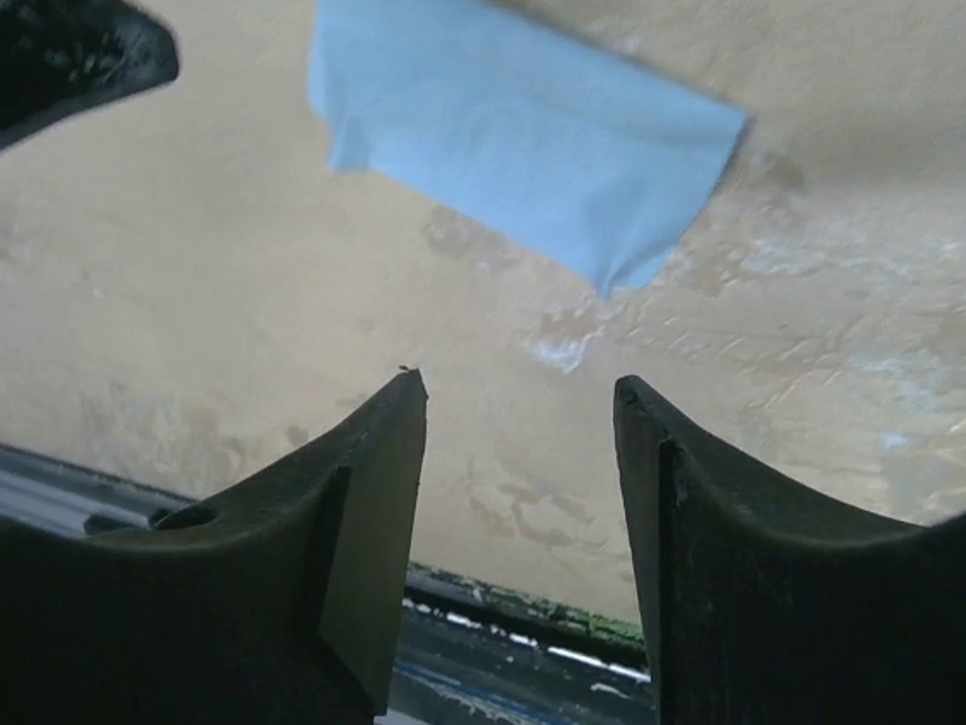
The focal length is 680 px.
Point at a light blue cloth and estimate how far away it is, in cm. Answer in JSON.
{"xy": [554, 141], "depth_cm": 20.4}
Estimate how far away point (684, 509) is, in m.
0.091
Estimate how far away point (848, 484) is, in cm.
22.0
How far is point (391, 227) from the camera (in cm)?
24.8
